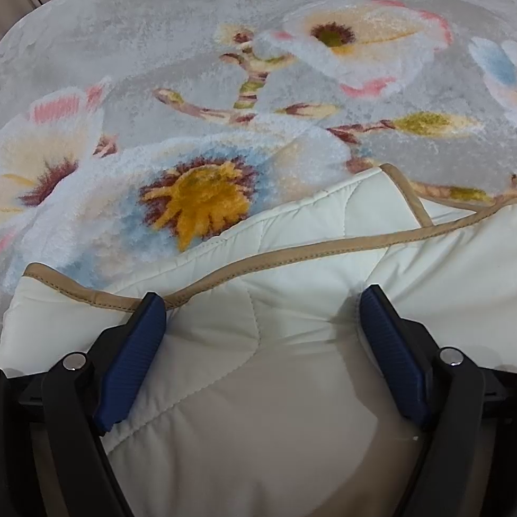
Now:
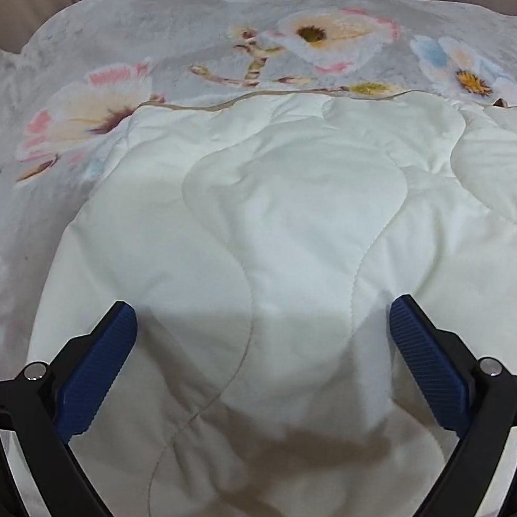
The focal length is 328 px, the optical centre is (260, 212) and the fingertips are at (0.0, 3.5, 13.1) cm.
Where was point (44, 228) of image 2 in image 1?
out of view
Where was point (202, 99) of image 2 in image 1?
[167, 148]
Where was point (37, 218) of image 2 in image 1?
out of view
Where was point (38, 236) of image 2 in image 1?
out of view
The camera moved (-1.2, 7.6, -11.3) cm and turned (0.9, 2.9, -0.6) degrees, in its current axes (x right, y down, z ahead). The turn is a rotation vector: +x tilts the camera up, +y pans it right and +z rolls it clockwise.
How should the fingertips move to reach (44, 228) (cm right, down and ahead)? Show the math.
Match in image 1: out of view, so can't triangulate
Depth by eye ≈ 21.9 cm
Right of the camera ≈ -17.2 cm
Down from the camera ≈ 1.2 cm
From the fingertips = (right, down, depth) - fingertips = (-17.2, 1.2, 21.9) - (0.0, 3.5, 13.1) = (-17.2, -2.3, 8.8) cm
If I closed now, would that point be between the fingertips? no
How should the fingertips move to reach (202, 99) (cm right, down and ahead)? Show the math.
Match in image 1: (167, 148)
Lens distortion: small
With the camera's turn undone = (167, 148) rotated by (-0.9, -2.9, 0.6) degrees = (150, 151)
Shift in x = 150 - 202 = -52 px
Pixels from centre = 150 - 260 = -110 px
Depth = (focal length * move right - pixels from centre * move ahead) / shift = (328 * (-1.2) - (-110) * (-11.3)) / (-52) = (-393.6 - 1243) / (-52) = -1636.6 / (-52) = 31.5 cm
Right of the camera ≈ -5.9 cm
Down from the camera ≈ -11.5 cm
From the fingertips = (right, down, depth) - fingertips = (-5.9, -11.5, 31.5) - (0.0, 3.5, 13.1) = (-5.9, -15.0, 18.4) cm
If I closed now, would that point be between the fingertips? no
